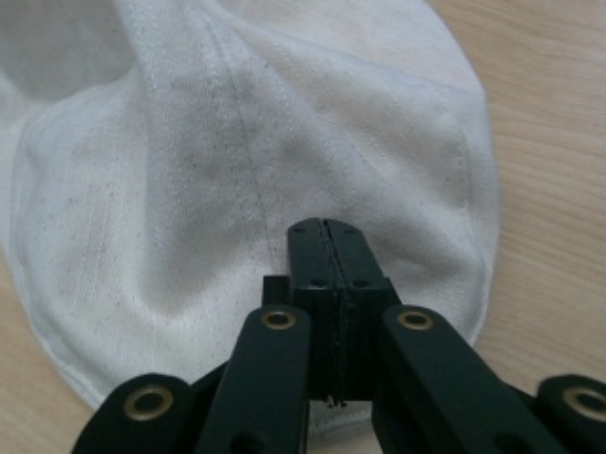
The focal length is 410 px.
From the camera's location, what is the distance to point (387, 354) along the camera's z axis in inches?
2.72

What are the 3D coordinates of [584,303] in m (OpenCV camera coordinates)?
(0.099, 0.027, 0.149)

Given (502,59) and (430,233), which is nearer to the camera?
(430,233)

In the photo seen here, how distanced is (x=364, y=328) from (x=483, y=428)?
0.033 meters

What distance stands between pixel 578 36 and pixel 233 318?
0.237 metres

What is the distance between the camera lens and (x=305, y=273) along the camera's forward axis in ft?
0.280

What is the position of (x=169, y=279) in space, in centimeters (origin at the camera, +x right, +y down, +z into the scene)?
(-3.8, 1.5, 11.6)

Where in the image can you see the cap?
(169, 171)

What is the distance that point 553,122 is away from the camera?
0.194 meters

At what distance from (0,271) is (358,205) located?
0.441 feet

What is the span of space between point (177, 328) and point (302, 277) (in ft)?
0.168

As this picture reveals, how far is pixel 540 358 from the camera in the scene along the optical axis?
0.139m

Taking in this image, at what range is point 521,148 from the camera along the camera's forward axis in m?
0.185

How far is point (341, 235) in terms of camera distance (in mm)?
105

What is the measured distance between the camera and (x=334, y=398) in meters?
0.082

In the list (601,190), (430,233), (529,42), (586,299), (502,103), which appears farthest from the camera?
(529,42)

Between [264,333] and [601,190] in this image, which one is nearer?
[264,333]

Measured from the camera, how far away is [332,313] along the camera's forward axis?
8.1 centimetres
